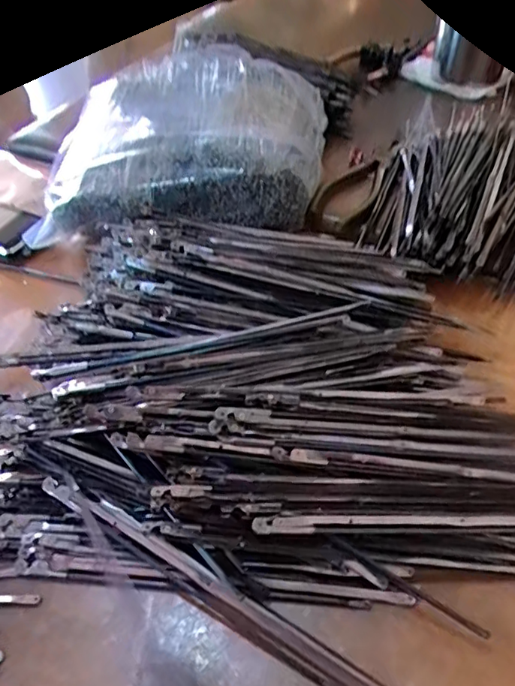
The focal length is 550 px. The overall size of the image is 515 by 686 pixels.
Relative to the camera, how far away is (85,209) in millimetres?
447

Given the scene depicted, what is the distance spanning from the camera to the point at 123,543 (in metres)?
0.275

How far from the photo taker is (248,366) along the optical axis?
304 millimetres

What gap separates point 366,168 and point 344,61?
10.12 inches

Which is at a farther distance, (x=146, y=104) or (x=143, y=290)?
(x=146, y=104)

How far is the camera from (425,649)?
0.786 feet

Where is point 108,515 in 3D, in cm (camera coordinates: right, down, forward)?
(-7.3, 8.4, 27.0)

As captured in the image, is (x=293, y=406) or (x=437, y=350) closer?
(x=293, y=406)

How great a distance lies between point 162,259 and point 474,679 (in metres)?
0.275

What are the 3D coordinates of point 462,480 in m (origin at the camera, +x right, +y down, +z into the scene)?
(0.103, 0.069, 0.278)

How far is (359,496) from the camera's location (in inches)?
10.54

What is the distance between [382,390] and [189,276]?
13.7 centimetres

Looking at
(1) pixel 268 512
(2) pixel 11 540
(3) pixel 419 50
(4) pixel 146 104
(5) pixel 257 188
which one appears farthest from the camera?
(3) pixel 419 50

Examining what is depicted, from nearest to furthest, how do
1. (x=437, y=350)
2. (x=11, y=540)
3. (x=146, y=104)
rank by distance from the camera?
(x=11, y=540) → (x=437, y=350) → (x=146, y=104)

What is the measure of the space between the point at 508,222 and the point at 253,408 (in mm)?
265

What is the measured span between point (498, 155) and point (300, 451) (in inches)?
12.39

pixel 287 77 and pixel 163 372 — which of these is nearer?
pixel 163 372

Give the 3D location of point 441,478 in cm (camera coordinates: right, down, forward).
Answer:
(9.3, 6.8, 27.8)

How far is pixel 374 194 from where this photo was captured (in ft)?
1.551

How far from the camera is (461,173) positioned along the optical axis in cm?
42.6

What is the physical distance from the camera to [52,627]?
257mm

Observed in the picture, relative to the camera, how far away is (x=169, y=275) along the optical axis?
13.64 inches

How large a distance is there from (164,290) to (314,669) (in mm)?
215
